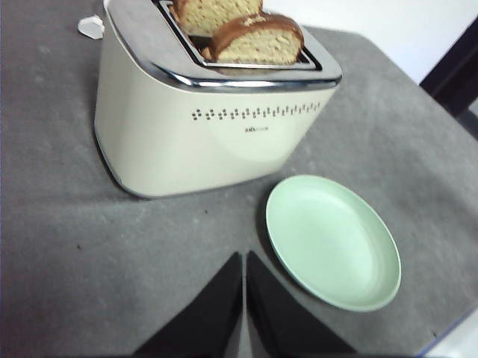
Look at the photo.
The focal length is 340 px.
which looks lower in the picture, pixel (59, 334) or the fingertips pixel (59, 334)
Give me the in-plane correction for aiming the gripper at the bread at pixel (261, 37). right: 1.5cm / up: 8.4cm
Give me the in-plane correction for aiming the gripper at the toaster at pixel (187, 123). left: 5.3cm / up: 1.1cm
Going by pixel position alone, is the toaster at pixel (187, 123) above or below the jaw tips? above
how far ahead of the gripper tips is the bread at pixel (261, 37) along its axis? 23.3cm
